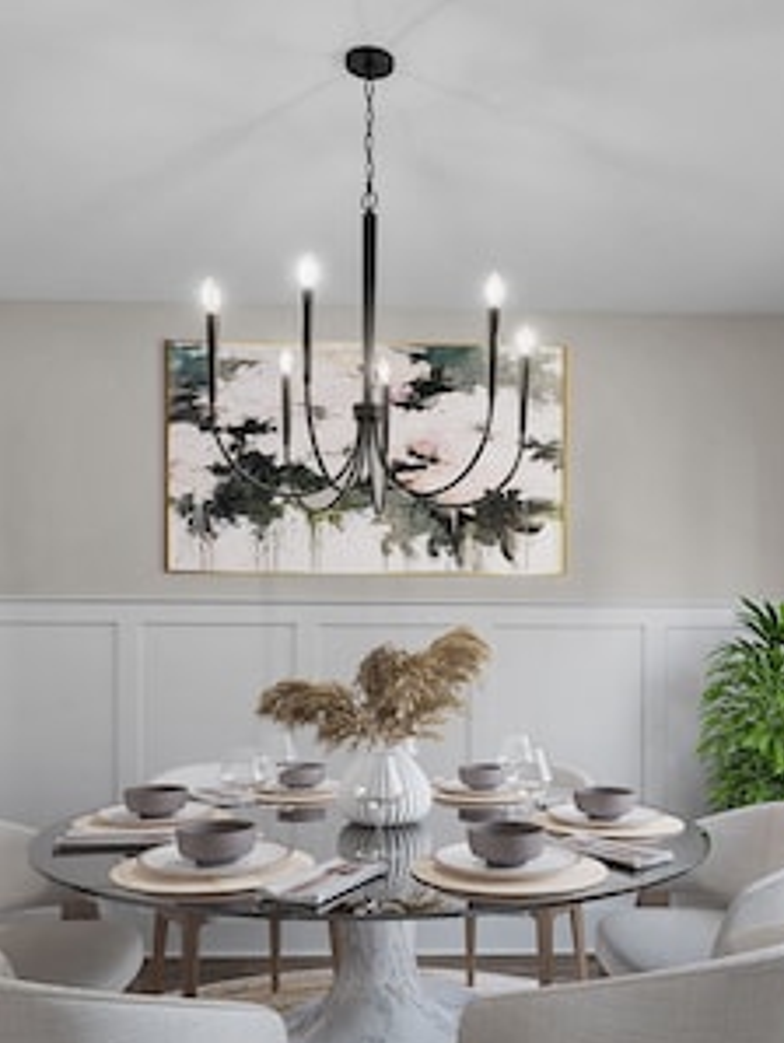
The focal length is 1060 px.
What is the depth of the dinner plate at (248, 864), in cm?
197.4
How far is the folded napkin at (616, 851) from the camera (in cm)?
215.2
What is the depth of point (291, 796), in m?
2.76
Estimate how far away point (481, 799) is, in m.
2.75
